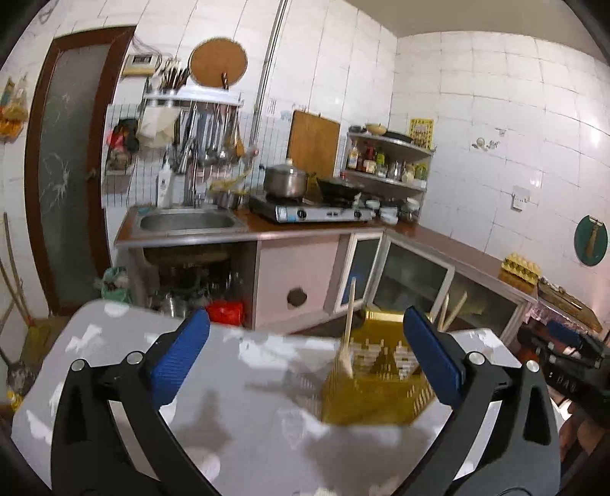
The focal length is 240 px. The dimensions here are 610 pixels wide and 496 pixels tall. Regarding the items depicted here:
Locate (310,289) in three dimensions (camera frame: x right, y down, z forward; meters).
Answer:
(0.036, 0.284, 1.420)

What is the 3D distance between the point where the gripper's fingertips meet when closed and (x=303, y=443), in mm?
257

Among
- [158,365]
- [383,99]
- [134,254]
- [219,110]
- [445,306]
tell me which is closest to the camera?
[158,365]

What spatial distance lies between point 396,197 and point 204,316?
2.15 meters

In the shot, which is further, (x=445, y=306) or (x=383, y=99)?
(x=383, y=99)

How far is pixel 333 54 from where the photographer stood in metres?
1.43

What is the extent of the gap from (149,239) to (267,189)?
68.6cm

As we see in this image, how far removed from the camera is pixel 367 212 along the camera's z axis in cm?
148.5

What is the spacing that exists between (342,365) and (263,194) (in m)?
1.21

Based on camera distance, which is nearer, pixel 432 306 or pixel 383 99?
pixel 432 306

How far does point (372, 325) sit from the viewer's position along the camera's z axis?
28.9 cm

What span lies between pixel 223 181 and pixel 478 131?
192.2 cm

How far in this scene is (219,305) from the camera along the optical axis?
3.949 ft

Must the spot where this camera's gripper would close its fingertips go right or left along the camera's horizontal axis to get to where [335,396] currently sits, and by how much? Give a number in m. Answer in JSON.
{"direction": "right", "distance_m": 0.037}

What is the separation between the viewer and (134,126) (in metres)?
0.87

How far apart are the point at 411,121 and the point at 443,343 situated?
2.28 m

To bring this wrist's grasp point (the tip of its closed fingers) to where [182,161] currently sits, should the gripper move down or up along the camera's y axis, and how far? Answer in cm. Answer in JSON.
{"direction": "up", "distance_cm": 40.5}

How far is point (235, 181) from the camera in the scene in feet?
4.53

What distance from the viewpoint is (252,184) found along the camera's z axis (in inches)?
59.01

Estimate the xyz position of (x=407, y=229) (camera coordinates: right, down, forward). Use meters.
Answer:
(0.746, -0.097, 1.607)

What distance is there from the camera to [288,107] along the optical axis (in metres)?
1.43

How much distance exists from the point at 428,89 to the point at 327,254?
1.78 meters

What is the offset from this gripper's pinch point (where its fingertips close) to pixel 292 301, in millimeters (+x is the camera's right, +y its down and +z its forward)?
(-71, 308, 1227)

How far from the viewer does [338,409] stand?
252 millimetres

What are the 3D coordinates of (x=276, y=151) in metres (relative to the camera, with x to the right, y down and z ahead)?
(-0.191, -0.621, 1.513)

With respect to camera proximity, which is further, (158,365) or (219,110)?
(219,110)

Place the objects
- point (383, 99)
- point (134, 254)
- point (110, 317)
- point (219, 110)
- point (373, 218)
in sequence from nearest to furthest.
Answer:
point (110, 317) < point (134, 254) < point (219, 110) < point (373, 218) < point (383, 99)
